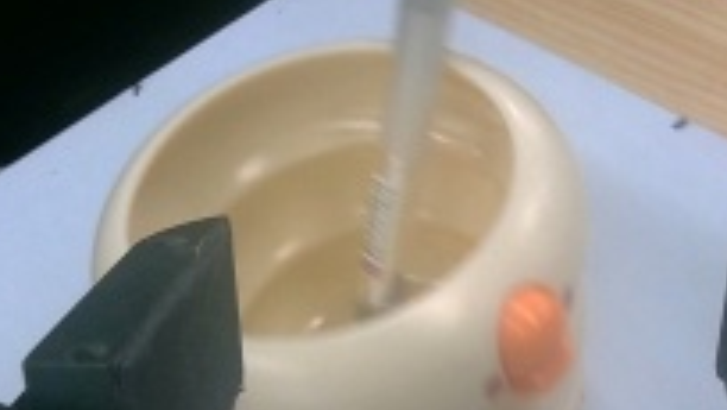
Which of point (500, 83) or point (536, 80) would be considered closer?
point (500, 83)

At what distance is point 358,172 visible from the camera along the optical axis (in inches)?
8.20

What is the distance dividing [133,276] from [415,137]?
0.360 ft

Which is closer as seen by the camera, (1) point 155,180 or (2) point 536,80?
(1) point 155,180

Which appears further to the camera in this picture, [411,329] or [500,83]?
[500,83]

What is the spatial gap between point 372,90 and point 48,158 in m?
0.21

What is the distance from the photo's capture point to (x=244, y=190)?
0.20 m

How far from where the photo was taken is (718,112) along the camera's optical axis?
0.31 metres

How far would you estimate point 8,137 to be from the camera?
1.20 m

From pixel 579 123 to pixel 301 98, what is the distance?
0.14m

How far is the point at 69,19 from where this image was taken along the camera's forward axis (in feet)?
3.85

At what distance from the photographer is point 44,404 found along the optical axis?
0.07 meters

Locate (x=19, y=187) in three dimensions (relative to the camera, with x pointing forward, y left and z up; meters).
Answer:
(0.337, 0.142, 0.007)

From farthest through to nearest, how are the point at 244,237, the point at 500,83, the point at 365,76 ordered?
the point at 244,237 → the point at 365,76 → the point at 500,83

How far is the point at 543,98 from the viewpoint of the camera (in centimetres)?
30.3

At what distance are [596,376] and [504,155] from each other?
0.10m

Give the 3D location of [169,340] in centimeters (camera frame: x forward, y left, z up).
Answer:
(8.1, 2.0, -1.4)

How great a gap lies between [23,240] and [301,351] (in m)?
0.22

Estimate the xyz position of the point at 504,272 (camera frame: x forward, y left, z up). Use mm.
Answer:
(131, -24, -12)

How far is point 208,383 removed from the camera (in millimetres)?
91

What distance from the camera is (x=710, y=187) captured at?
0.842 feet

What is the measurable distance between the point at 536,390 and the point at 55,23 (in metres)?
1.17

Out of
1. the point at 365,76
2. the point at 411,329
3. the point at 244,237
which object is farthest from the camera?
the point at 244,237
